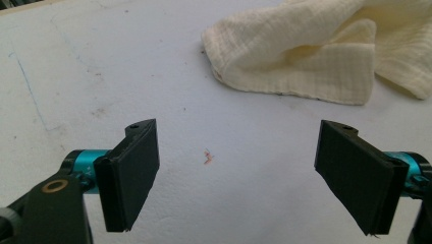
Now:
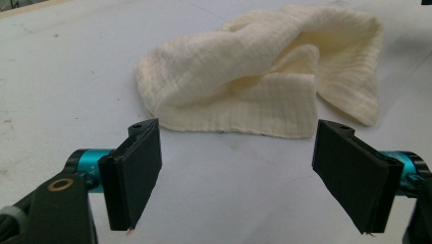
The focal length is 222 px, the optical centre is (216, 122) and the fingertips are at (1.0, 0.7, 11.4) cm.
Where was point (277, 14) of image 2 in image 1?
out of view
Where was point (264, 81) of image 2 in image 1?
[323, 51]
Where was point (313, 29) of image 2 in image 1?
[375, 4]
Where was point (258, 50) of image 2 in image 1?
[325, 17]
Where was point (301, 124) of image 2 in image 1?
[356, 91]
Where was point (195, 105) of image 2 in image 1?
[257, 69]
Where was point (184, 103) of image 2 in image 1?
[249, 66]
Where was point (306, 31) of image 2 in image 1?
[368, 4]
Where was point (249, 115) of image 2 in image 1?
[305, 82]
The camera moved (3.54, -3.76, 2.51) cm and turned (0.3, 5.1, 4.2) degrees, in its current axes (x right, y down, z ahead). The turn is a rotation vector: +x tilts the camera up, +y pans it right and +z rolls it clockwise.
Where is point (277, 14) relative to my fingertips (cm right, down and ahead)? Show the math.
In image 1: out of view, so can't triangulate
Depth ≈ 18.9 cm
Right of the camera = (x - centre x) · depth / focal length = (277 - 216) · 18.9 / 222 = 5.2 cm
Down from the camera = (y - centre y) · depth / focal length = (14 - 122) · 18.9 / 222 = -9.2 cm
From the fingertips = (right, down, depth) - fingertips = (5.2, -9.2, 18.9) - (1.0, 0.7, 11.4) = (4.2, -9.9, 7.5) cm
Between the fingers? no
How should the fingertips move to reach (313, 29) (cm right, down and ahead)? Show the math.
In image 1: (375, 4)
Lens distortion: small
Without the rotation = (375, 4) rotated by (-0.3, -5.1, -4.2) degrees = (338, 2)
Parallax in y = 2 - 29 = -27 px
Pixels from centre = 2 - 122 = -120 px
Depth = (focal length · move down - pixels from centre · move ahead) / parallax = (222 · (-3.76) - (-120) · 2.51) / (-27) = (-834.72 - (-301.2)) / (-27) = -533.52 / (-27) = 19.8 cm
Right of the camera = (x - centre x) · depth / focal length = (313 - 216) · 19.8 / 222 = 8.7 cm
Down from the camera = (y - centre y) · depth / focal length = (29 - 122) · 19.8 / 222 = -8.3 cm
From the fingertips = (right, down, depth) - fingertips = (8.7, -8.3, 19.8) - (1.0, 0.7, 11.4) = (7.7, -9.0, 8.4) cm
Between the fingers? no
